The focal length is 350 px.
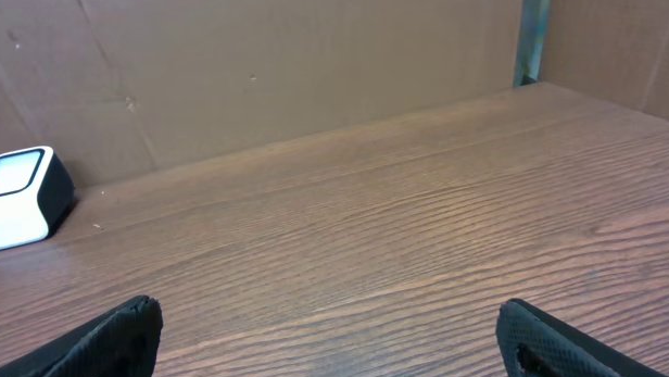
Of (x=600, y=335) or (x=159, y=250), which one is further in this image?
(x=159, y=250)

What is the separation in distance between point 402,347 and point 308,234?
0.536 feet

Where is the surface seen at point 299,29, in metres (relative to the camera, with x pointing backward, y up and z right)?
(-0.537, 0.243, -0.054)

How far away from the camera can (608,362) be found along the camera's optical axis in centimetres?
6.1

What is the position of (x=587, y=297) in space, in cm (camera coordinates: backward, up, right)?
(-27.2, -8.4, 19.5)

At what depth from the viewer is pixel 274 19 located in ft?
1.71

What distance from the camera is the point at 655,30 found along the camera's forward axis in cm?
47.2

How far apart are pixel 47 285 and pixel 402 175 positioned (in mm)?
427

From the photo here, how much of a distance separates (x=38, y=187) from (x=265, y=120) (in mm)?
323

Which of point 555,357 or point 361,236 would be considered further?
point 361,236

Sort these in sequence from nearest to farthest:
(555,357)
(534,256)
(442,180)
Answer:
(555,357) < (534,256) < (442,180)

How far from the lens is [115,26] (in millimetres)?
481

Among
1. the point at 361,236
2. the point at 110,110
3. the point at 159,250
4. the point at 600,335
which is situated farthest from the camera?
the point at 110,110

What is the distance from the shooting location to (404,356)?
0.828 feet

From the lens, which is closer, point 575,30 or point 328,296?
point 328,296

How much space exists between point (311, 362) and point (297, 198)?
0.23 meters

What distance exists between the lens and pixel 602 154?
435mm

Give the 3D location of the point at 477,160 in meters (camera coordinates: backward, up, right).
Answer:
(-0.468, 0.038, 0.190)

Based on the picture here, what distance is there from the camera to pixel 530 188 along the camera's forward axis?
39.8 cm

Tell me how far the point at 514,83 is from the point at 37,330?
78.0 cm

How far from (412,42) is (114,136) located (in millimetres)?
506

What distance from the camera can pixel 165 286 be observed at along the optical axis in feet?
1.15

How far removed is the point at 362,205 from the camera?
1.365 ft
